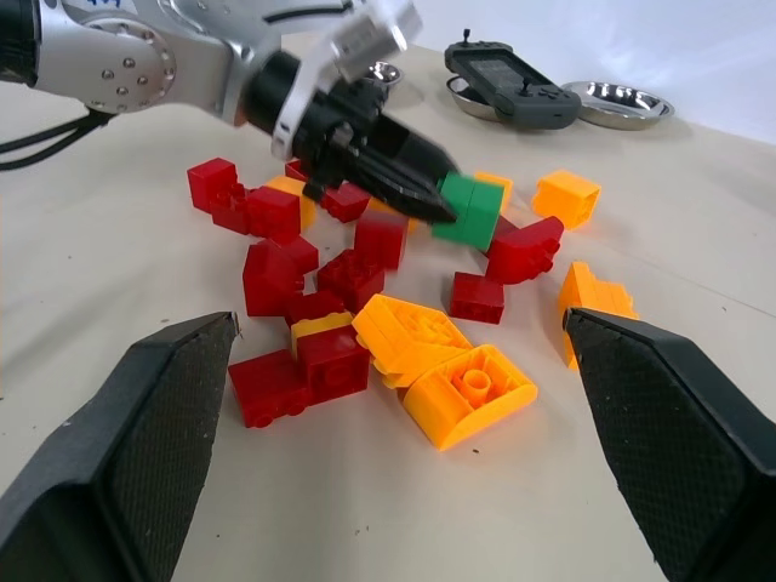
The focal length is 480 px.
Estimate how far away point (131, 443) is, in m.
0.06
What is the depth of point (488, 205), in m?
0.29
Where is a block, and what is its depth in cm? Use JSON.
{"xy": [471, 209], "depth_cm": 29.1}
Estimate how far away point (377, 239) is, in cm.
31.1
